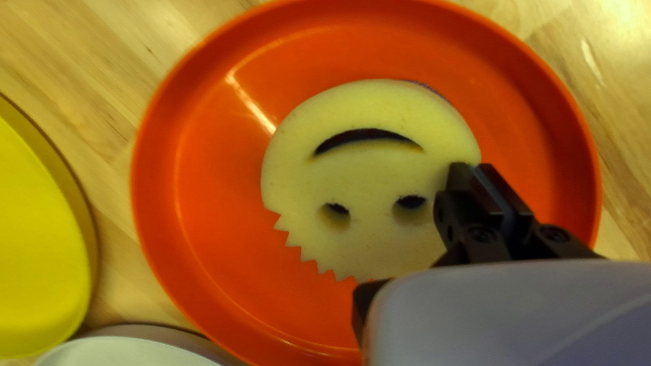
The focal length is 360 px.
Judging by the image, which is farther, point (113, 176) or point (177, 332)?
point (177, 332)

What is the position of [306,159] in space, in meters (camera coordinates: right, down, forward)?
(-0.008, -0.013, 0.160)

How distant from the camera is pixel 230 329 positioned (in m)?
0.252

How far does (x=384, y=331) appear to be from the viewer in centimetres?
6.9

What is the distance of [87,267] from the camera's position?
0.238m

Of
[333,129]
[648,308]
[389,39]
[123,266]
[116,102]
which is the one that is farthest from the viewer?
[123,266]

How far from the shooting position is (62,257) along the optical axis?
266 millimetres

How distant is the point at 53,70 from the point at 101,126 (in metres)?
0.038

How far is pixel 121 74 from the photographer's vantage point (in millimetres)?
204

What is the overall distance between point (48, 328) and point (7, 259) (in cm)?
6.4

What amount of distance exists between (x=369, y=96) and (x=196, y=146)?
0.370 feet

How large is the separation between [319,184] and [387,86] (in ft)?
0.171

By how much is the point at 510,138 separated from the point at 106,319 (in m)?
0.318

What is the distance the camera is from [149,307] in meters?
0.279

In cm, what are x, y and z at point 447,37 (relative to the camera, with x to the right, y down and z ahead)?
(5.5, -6.9, 16.4)

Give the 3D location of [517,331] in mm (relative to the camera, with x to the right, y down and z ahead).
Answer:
(35, 25, 65)

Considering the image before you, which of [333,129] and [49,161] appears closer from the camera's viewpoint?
[333,129]

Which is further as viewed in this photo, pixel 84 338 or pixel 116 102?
pixel 84 338

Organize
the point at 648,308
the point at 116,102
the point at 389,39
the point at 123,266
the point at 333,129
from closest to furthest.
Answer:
the point at 648,308 < the point at 333,129 < the point at 389,39 < the point at 116,102 < the point at 123,266

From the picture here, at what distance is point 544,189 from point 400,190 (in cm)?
8.9

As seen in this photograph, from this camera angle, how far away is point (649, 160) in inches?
7.13

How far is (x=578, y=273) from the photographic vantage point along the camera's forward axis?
77 millimetres

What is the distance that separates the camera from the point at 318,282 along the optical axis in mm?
241
